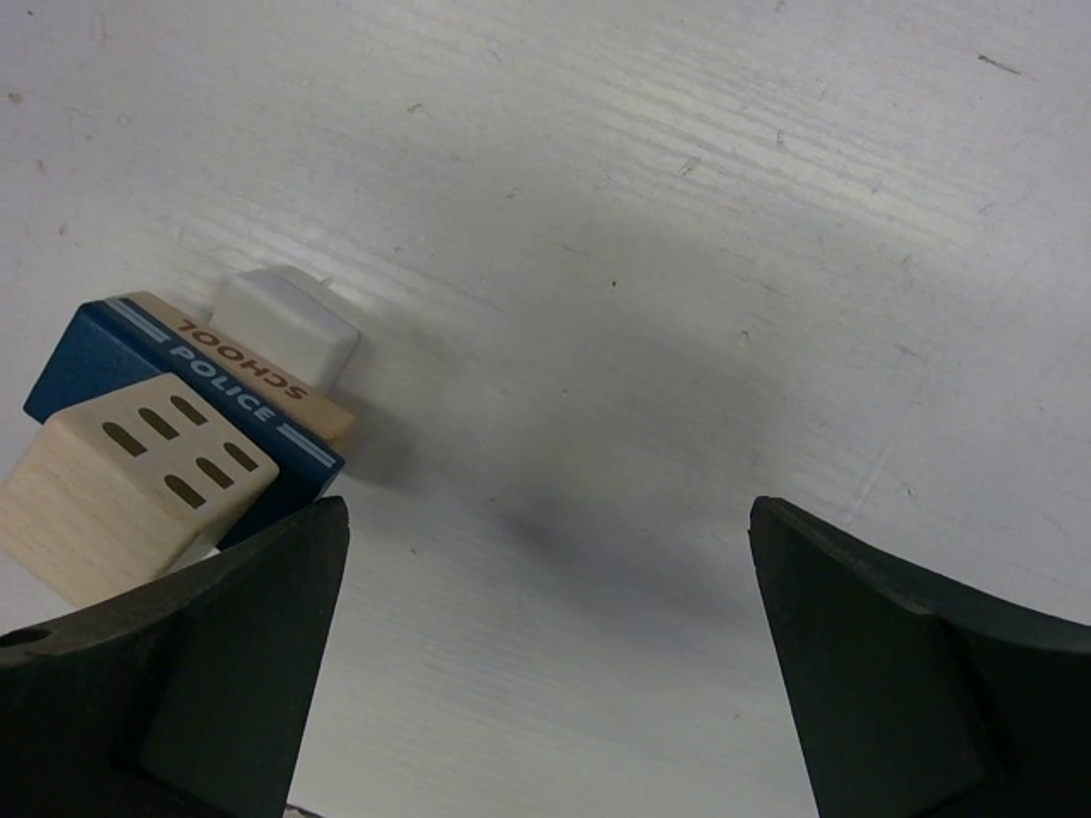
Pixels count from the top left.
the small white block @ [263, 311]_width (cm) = 2
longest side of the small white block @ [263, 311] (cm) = 3
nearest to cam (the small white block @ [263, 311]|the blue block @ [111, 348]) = blue block
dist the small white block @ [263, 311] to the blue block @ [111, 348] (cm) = 3
